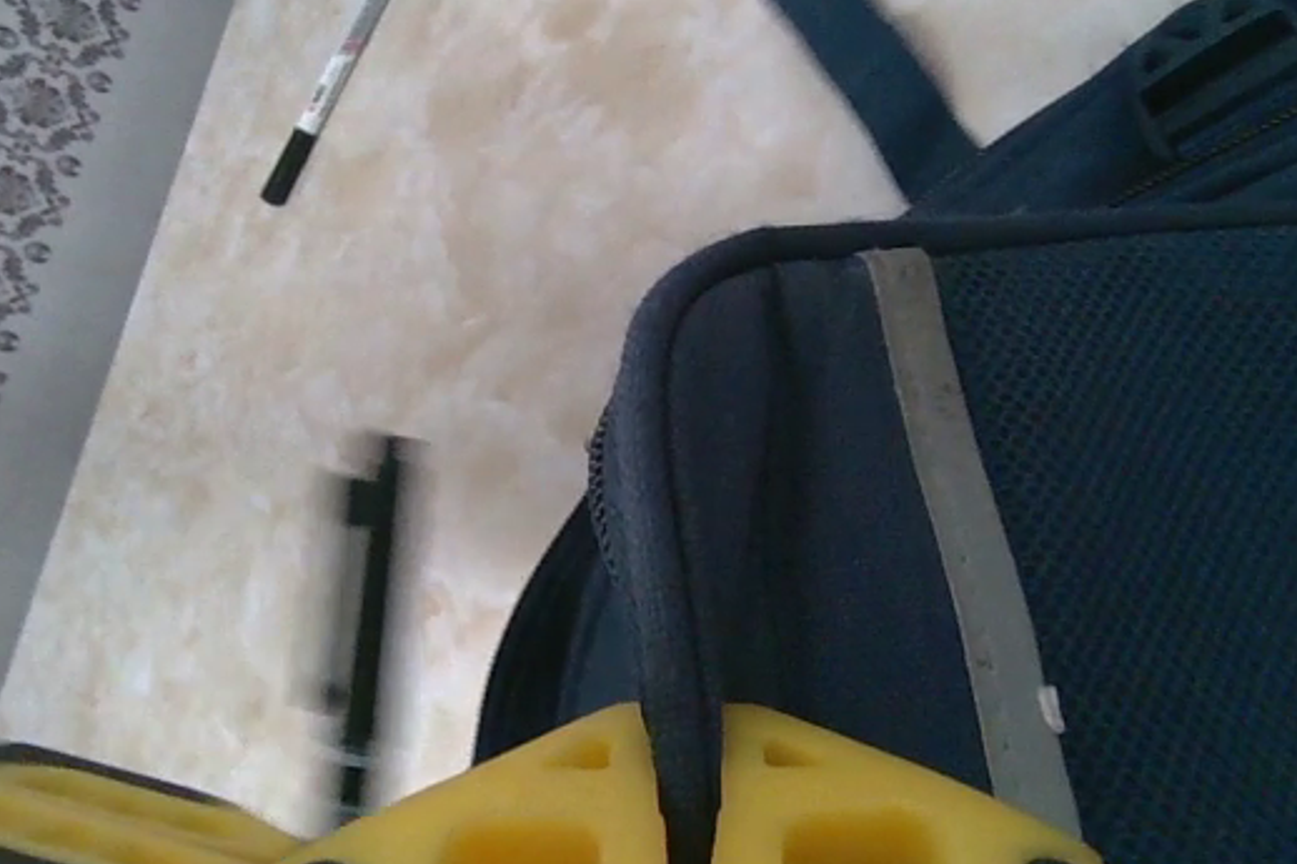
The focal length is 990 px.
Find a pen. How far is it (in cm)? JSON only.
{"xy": [346, 56], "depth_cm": 50.5}
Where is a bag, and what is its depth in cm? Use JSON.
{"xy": [1080, 444], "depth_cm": 11.9}
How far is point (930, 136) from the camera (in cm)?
27.0
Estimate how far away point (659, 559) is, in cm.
8.0
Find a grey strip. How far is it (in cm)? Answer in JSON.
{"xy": [980, 569], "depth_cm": 11.2}
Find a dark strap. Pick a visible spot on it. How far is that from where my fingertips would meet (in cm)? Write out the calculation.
Where the fingertips would meet: pixel (668, 758), depth ≈ 9.3 cm
Dark strap: pixel (920, 138), depth ≈ 27.2 cm
Ahead = object depth - fingertip depth = 27.2 - 9.3 = 17.9 cm
Right of the fingertips ≈ 7.1 cm
Down from the fingertips ≈ -10.4 cm
Distance = √(ahead² + right² + down²) = √(17.9² + 7.1² + (-10.4)²) = 21.9 cm
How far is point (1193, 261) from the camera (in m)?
0.132
